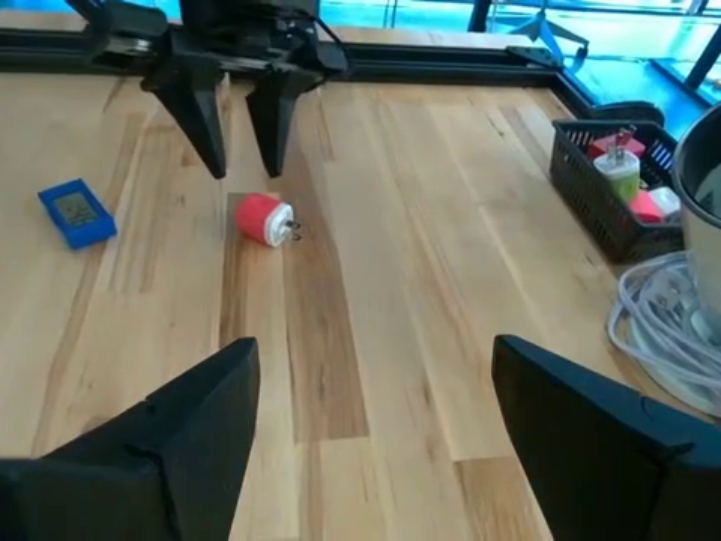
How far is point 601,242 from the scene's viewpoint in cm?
42.1

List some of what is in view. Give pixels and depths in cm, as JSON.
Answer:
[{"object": "red block", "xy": [259, 217], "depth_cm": 36.0}]

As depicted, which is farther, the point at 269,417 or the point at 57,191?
the point at 57,191

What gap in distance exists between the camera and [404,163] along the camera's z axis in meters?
0.480

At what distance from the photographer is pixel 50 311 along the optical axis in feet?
1.010

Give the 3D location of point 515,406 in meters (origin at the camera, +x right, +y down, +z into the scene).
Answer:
(0.030, 0.027, 0.096)

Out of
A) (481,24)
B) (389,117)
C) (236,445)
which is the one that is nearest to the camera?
(236,445)

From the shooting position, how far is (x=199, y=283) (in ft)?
1.119

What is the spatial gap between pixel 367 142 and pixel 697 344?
0.331 m

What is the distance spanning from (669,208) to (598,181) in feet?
0.216

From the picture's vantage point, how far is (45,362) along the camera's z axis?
0.926ft

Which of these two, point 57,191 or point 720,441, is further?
point 57,191

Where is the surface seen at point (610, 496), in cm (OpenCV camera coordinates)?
(3.6, 3.2, 7.0)

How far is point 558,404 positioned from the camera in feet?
0.269

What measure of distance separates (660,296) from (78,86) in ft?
1.910

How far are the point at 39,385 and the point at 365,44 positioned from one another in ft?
1.802

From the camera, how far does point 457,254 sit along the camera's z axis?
1.299 feet

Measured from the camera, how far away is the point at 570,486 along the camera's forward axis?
0.260ft
